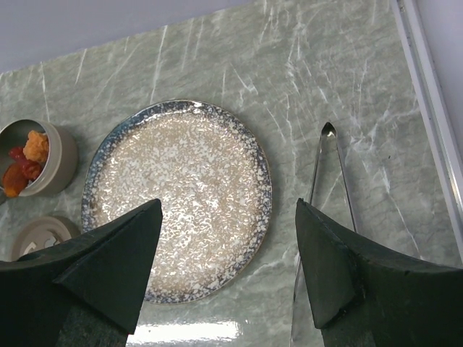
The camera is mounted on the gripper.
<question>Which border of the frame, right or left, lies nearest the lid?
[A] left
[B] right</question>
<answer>A</answer>
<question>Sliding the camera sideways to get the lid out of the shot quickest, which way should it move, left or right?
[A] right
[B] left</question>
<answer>A</answer>
